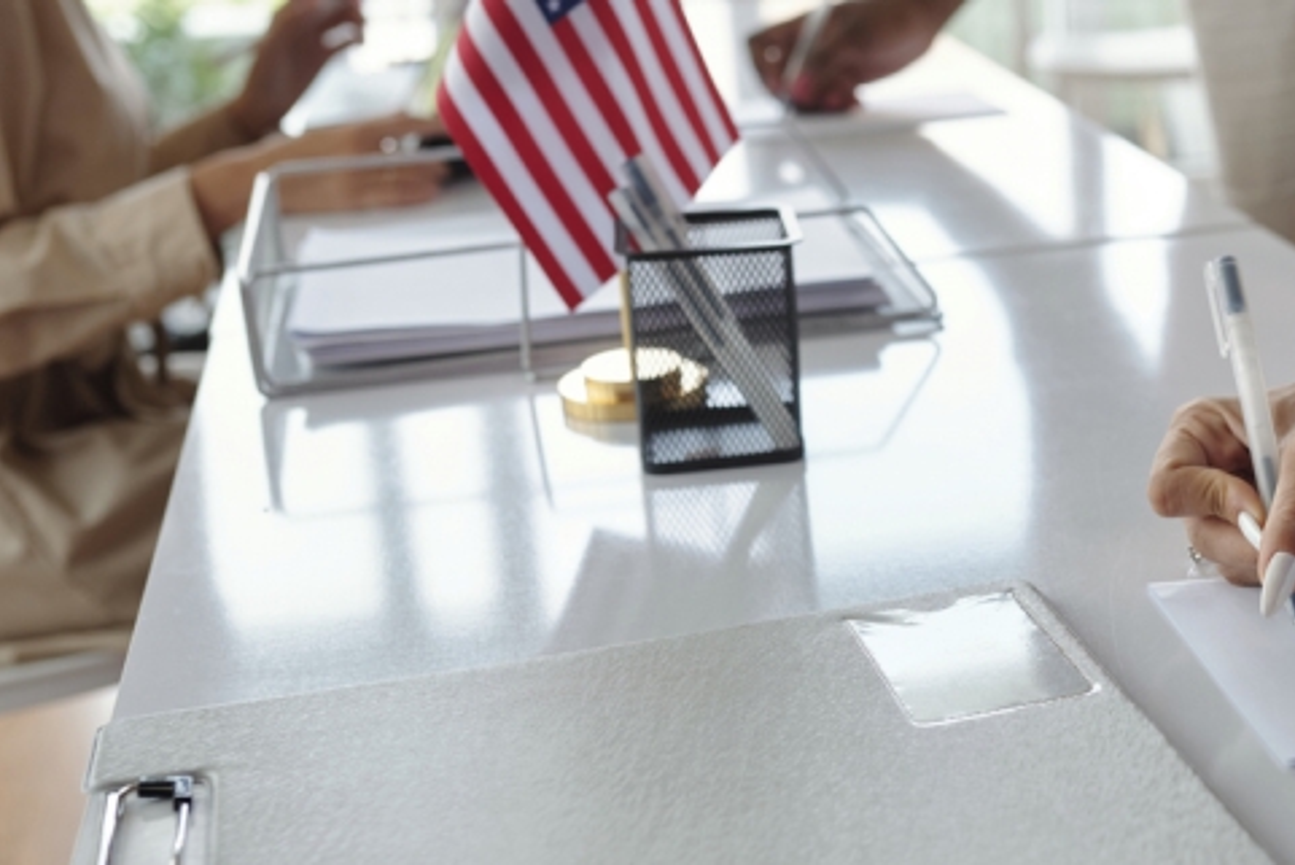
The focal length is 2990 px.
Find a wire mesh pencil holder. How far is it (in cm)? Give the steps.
Position in the image: (722, 338)
Opposite edges: (717, 467), (722, 211)
Size in the image = sqrt((722 - 717)^2 + (467 - 211)^2) = 256 px
Physical size: about 9.6 cm
Depth = focal length * physical size / size in the image = 2990 * 9.6 / 256 = 112.1 cm
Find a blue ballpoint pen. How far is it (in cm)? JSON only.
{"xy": [1250, 389], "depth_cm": 99.3}
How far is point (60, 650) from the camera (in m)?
1.46
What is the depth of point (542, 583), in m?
1.02
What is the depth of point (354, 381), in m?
1.24
